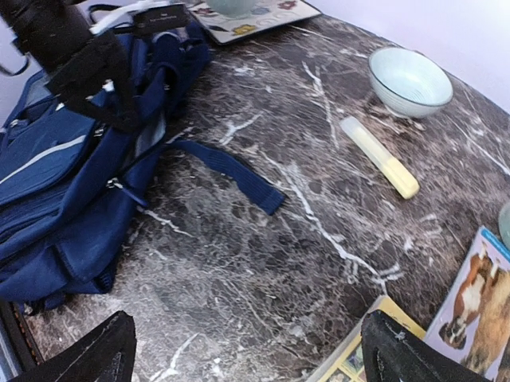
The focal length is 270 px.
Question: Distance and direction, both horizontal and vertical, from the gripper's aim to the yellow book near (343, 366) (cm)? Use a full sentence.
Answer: Pointing the fingers straight at the yellow book near (343, 366) calls for a shift of 7.8 centimeters to the right and 12.1 centimeters down.

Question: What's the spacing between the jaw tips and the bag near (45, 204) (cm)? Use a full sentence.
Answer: From the fingertips, the distance to the bag near (45, 204) comes to 23.4 centimeters.

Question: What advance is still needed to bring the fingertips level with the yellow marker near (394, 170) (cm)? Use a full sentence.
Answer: Along where the gripper points, the separation between its tips and the yellow marker near (394, 170) is 18.2 centimeters.

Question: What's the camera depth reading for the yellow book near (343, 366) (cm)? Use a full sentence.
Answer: The camera is separated from the yellow book near (343, 366) by 18.3 centimeters.

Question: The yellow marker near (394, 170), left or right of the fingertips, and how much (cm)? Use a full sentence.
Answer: Centering the tool tip on the yellow marker near (394, 170) calls for a sideways translation of 15.3 centimeters to the right.

